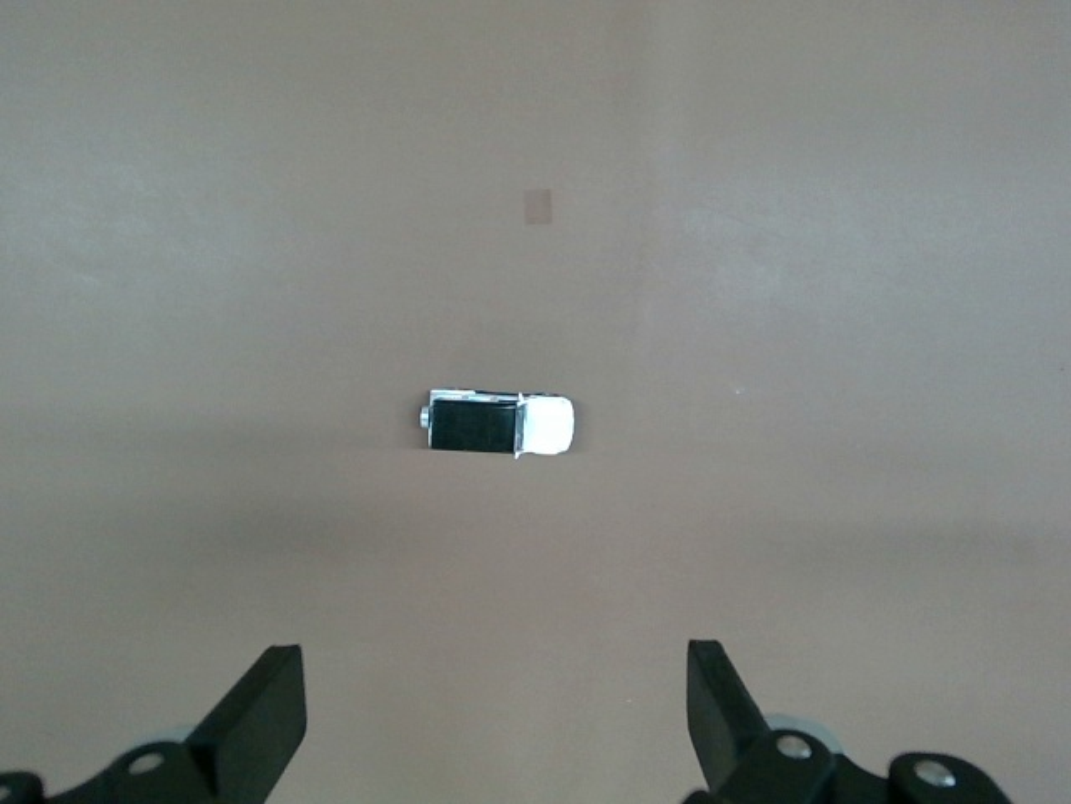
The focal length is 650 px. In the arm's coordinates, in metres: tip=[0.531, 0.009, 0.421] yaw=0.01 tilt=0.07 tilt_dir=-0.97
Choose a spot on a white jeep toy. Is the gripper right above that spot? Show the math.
White jeep toy: pixel (497, 426)
Going straight down, the gripper lands at: (511, 417)
Error right in the picture ≈ -0.011 m
Error up in the picture ≈ -0.007 m
Picture right, in the arm's axes = (cos(yaw), sin(yaw)) = (cos(0.01), sin(0.01)) = (1.000, 0.010)
Picture up, in the arm's axes = (-sin(yaw), cos(yaw)) = (-0.010, 1.000)
Move = error right * picture right + error up * picture up = -0.011 * (1.000, 0.010) + (-0.007) * (-0.010, 1.000) = (-0.011, -0.007) m
Target = tip + move = (0.531, 0.009) + (-0.011, -0.007) = (0.520, 0.002) m
Length of the move = sqrt((-0.011)^2 + (-0.007)^2) = 0.013 m
Lined up (within 0.02 m)? 0.013 < 0.02, so yes
